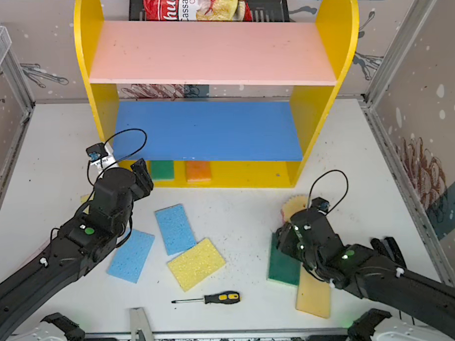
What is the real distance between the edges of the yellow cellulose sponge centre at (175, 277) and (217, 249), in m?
0.120
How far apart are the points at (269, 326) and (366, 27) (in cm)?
86.6
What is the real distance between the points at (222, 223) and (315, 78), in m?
0.447
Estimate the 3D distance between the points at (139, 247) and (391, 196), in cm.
70.8
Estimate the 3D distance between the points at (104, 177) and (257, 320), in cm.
48.8
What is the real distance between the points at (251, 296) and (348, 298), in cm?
22.2
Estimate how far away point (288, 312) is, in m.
0.807
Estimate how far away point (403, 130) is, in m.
1.122
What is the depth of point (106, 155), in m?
0.717
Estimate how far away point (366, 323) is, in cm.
67.0
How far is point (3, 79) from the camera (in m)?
1.139
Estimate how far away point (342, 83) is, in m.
0.707
